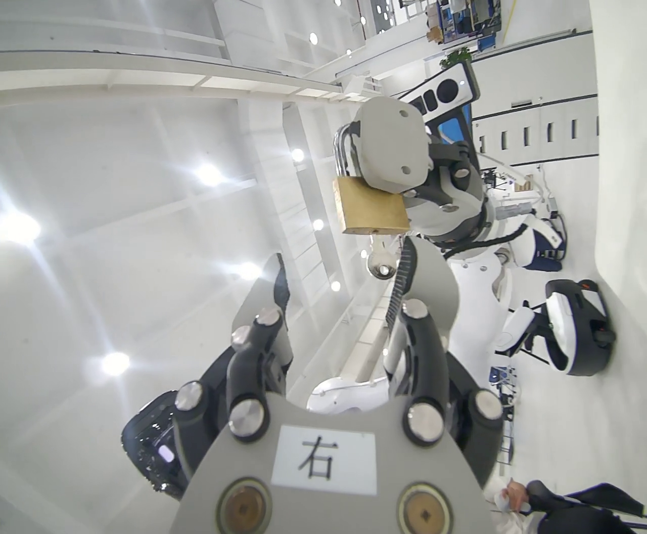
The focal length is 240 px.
(1) How much farther into the scene does point 248,108 lie than point 354,222 in m? Just the number.
Solution: 3.19
(2) From the camera, how far is point 259,154 in m? Just the number.
Solution: 3.52
(3) Give an estimate of the distance between point 87,127 and point 138,34. I need it in m. Just the number.
Solution: 1.13
(4) What's the distance to point 87,127 from the camera position in m? Just the number.
Solution: 2.01
(5) Based on this photo, what's the distance between point 259,154 and point 354,222 in m? Just the number.
Solution: 3.84
(6) Where along the depth axis is point 584,240, counting from the camera in m? Just the number.
Solution: 1.85
(7) Tell me if point 138,34 is beyond 0.9 meters from the camera. Reply YES or NO.
Solution: YES
